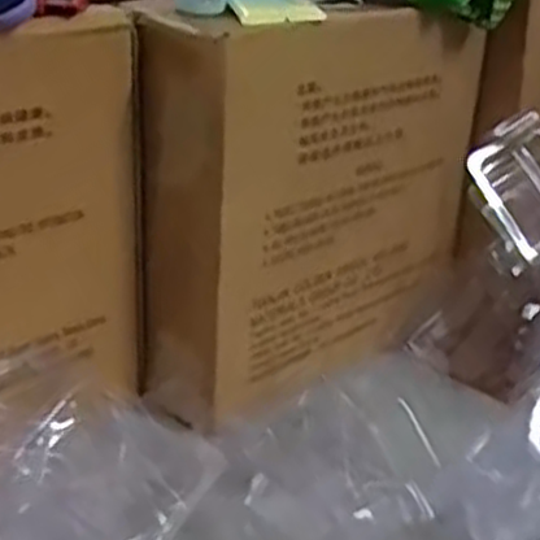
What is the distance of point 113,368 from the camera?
666 millimetres

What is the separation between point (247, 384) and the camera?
2.216ft

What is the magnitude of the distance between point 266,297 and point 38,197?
170 millimetres

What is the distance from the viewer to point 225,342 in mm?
651

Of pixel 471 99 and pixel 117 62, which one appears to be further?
pixel 471 99

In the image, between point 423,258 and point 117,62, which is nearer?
point 117,62

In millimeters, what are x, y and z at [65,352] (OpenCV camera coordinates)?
(-132, 53, 634)

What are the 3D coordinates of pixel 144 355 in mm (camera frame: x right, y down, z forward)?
(-87, 59, 682)

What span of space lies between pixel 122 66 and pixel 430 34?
23.8 cm

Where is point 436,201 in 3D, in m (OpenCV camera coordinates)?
(0.135, -0.055, 0.788)

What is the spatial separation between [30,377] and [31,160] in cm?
14.0

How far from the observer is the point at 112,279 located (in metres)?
0.642

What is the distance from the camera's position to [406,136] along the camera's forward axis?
730mm

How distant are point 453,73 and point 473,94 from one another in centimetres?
3.1

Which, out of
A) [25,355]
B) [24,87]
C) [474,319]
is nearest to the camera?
[24,87]

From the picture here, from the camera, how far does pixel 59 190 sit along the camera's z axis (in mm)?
591

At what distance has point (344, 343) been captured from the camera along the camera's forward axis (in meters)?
0.754

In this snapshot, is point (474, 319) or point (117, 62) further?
point (474, 319)

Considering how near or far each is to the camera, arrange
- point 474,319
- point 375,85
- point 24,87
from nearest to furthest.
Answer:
point 24,87 < point 375,85 < point 474,319

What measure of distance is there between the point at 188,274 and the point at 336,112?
5.79 inches

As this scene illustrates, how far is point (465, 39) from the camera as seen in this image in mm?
734

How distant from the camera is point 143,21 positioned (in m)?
0.600

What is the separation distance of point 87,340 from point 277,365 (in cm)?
13.4
